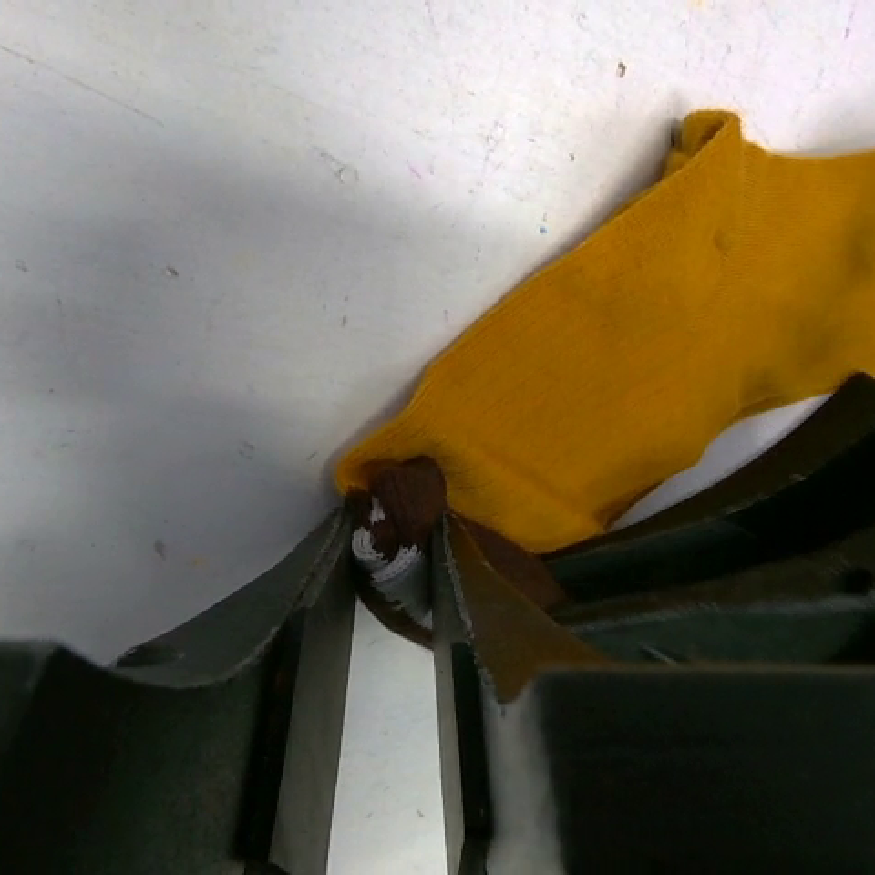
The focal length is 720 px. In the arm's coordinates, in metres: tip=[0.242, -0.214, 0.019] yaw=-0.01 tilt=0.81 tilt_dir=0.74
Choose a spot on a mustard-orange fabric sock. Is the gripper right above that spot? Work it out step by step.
Mustard-orange fabric sock: pixel (759, 277)
Spot straight below the gripper: (393, 526)
Gap right in the picture ~ 0.135 m
Gap up in the picture ~ 0.041 m
Picture right, in the arm's axes = (cos(yaw), sin(yaw)) = (cos(-0.01), sin(-0.01)) = (1.000, -0.010)
Picture up, in the arm's axes = (-sin(yaw), cos(yaw)) = (0.010, 1.000)
Move = gap right * picture right + gap up * picture up = 0.135 * (1.000, -0.010) + 0.041 * (0.010, 1.000) = (0.135, 0.040) m
New position = tip + move = (0.242, -0.214) + (0.135, 0.040) = (0.377, -0.174) m
Length of the move = sqrt(0.135**2 + 0.040**2) = 0.141 m
Lined up (within 0.02 m)? 0.141 >= 0.02, so no
